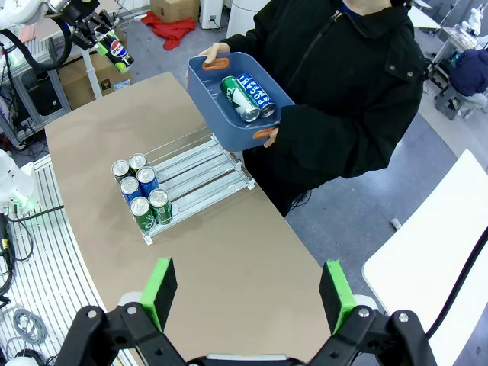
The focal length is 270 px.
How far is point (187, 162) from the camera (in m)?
0.891
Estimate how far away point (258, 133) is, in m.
0.617
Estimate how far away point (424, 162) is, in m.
2.312
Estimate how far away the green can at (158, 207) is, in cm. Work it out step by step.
Real span ≈ 5.3 cm
Endpoints: (151, 210), (170, 203)
Span in pixels = √((170 − 151)² + (210 − 203)²) = 20 px
Depth = focal length × real span / span in pixels = 270 × 5.3 / 20 = 71.5 cm
